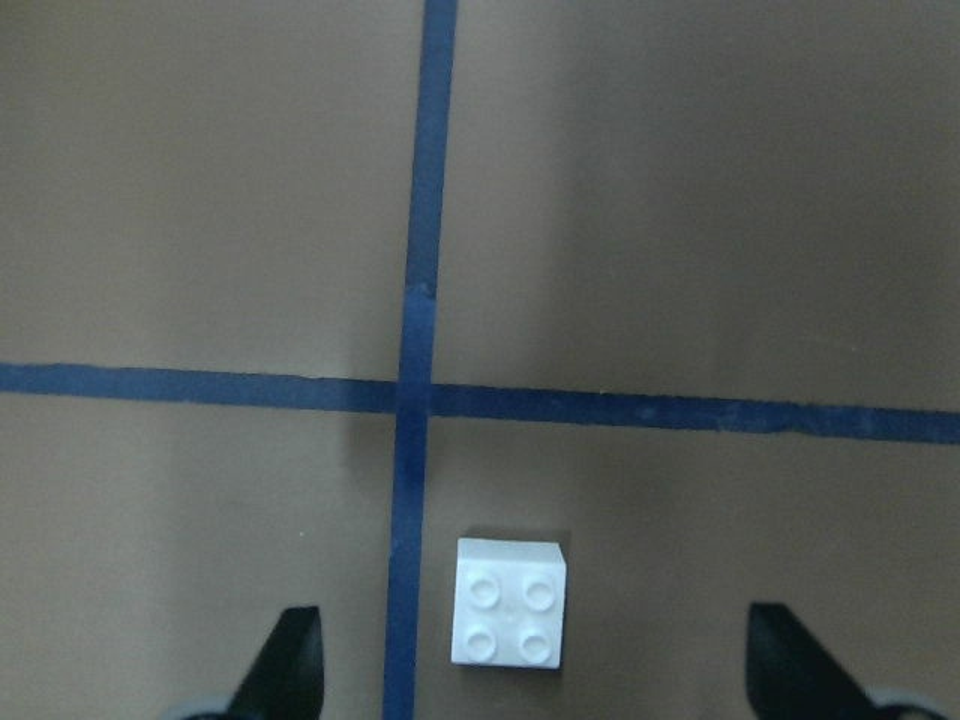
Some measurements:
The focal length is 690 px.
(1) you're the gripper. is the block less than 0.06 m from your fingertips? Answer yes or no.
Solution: yes
